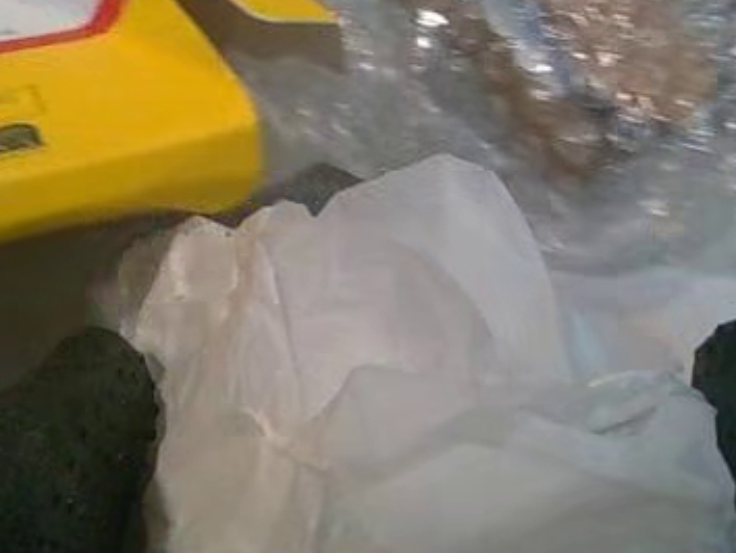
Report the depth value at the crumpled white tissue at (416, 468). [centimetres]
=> 6.6 centimetres
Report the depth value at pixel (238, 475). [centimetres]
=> 7.9 centimetres
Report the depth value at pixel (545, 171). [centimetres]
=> 12.9 centimetres
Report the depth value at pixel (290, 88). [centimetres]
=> 12.5 centimetres
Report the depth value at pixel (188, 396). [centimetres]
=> 9.0 centimetres
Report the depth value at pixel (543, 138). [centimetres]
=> 12.7 centimetres
